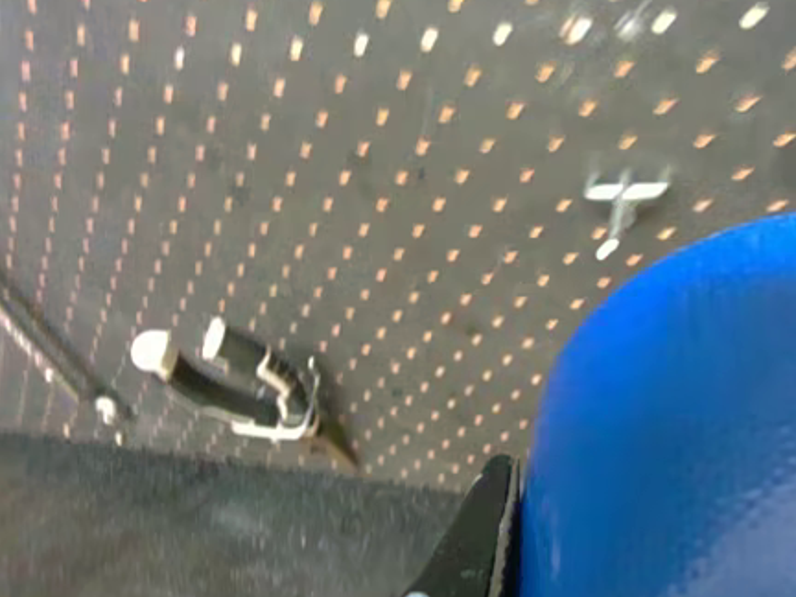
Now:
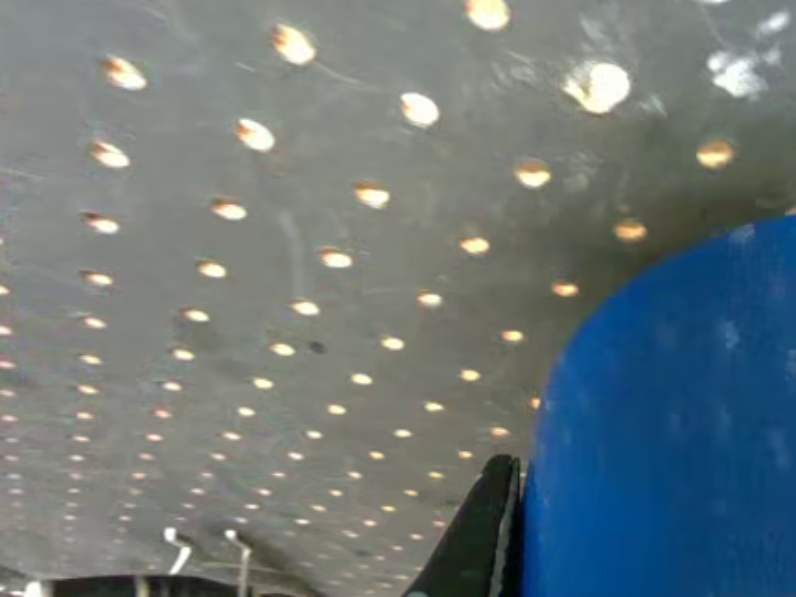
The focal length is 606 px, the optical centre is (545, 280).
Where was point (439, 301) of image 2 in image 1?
[491, 145]
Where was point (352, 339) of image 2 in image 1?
[442, 170]
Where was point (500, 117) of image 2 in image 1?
[535, 38]
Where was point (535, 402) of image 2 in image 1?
[533, 230]
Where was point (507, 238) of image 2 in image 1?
[531, 106]
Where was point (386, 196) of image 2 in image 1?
[479, 75]
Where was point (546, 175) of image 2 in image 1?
[548, 75]
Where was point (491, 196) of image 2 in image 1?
[526, 80]
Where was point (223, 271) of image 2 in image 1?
[387, 115]
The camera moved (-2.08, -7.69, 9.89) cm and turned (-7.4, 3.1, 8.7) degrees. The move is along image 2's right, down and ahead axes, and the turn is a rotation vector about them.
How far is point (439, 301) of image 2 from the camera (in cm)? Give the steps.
Same point in image 1: (491, 145)
Lens distortion: small
With the camera's turn undone = (491, 145) rotated by (7.4, -3.1, -8.7) degrees = (428, 72)
Parallax in y = 72 - 301 = -229 px
Pixels from centre = 72 - 280 = -208 px
Depth = (focal length * move down - pixels from centre * move ahead) / parallax = (606 * (-7.69) - (-208) * 9.89) / (-229) = (-4660.14 - (-2057.12)) / (-229) = -2603.02 / (-229) = 11.4 cm
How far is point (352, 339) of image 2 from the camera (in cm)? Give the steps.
Same point in image 1: (442, 170)
Lens distortion: small
With the camera's turn undone = (442, 170) rotated by (7.4, -3.1, -8.7) degrees = (382, 106)
Parallax in y = 106 - 339 = -233 px
Pixels from centre = 106 - 280 = -174 px
Depth = (focal length * move down - pixels from centre * move ahead) / parallax = (606 * (-7.69) - (-174) * 9.89) / (-233) = (-4660.14 - (-1720.86)) / (-233) = -2939.28 / (-233) = 12.6 cm
